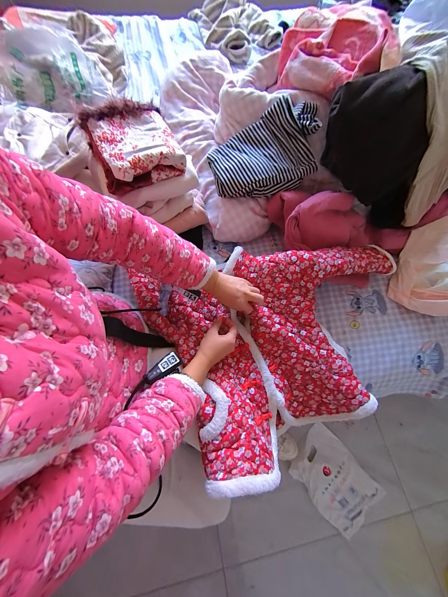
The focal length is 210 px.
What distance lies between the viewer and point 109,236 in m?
0.314

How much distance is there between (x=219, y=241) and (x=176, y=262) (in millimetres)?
324

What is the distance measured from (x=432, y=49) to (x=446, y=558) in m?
1.850

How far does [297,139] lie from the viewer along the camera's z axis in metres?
0.576

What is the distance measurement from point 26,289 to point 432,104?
2.744ft

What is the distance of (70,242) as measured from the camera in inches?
10.62

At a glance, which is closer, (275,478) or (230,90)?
(275,478)

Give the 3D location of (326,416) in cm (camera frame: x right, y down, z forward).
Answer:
(26.1, 30.2, 54.2)

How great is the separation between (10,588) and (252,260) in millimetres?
569

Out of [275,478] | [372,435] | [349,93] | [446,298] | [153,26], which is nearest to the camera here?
[275,478]

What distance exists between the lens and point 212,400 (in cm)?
43.6

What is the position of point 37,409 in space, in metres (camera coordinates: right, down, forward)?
(-0.145, 0.087, 0.163)

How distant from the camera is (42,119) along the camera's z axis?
61.9 centimetres

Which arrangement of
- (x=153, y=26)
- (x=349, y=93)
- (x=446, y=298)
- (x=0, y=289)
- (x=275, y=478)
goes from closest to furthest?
(x=0, y=289) → (x=275, y=478) → (x=349, y=93) → (x=446, y=298) → (x=153, y=26)

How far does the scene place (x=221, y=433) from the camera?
403 millimetres

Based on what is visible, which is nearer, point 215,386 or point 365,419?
point 215,386

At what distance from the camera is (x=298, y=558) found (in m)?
1.083

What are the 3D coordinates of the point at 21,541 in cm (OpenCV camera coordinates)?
(-15.2, 18.3, 15.9)

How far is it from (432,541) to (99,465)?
5.362 ft

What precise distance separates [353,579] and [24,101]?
252.8 centimetres

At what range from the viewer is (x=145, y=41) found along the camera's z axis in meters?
1.128

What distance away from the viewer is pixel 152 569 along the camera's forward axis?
0.904m

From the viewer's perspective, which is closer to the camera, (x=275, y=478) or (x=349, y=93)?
(x=275, y=478)
